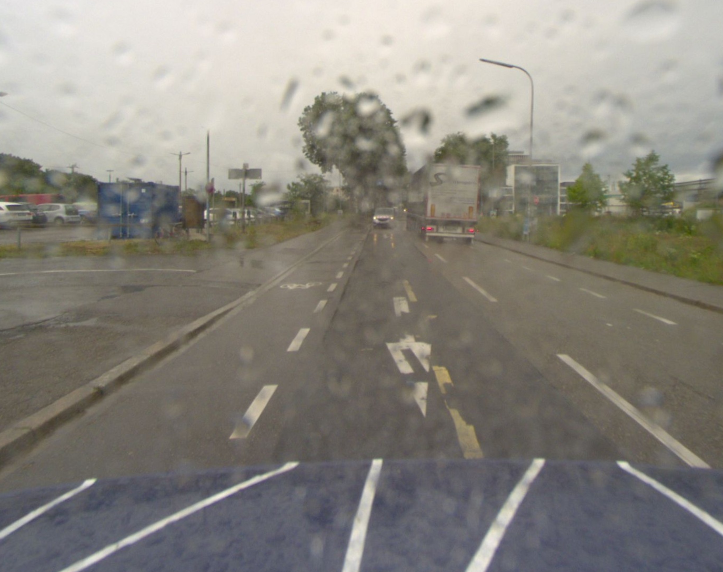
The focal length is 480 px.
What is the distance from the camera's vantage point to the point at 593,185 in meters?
38.6

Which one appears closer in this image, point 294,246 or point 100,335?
point 100,335

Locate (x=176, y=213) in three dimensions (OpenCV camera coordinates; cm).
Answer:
(-800, -322, 2077)

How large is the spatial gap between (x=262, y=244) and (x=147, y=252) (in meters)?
5.31

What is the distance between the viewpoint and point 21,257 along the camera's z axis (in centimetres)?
1455

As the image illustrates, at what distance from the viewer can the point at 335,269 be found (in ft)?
45.9

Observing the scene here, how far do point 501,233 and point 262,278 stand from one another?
1925cm

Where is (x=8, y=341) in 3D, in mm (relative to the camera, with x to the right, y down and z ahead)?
(-4399, 644, 6293)

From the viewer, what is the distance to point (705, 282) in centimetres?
1081

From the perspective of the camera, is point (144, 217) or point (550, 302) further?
point (144, 217)

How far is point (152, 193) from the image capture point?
61.5 ft

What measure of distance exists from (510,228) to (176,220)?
18195 millimetres

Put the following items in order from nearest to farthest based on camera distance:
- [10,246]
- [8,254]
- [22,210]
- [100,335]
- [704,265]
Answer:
1. [100,335]
2. [704,265]
3. [8,254]
4. [10,246]
5. [22,210]

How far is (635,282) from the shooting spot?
1134cm

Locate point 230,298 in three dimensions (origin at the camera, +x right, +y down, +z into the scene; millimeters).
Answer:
(-2589, 211, 9761)

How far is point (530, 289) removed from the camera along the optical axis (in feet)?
33.2

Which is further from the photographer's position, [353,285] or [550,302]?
[353,285]

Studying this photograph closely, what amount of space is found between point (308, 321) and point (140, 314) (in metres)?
2.76

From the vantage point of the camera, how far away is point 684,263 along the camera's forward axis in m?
12.2

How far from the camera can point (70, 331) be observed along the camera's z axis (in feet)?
22.4

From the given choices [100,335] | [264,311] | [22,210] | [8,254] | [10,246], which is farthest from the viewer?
[22,210]

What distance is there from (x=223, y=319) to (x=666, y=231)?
80.4 ft

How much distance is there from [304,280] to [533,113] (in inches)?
657
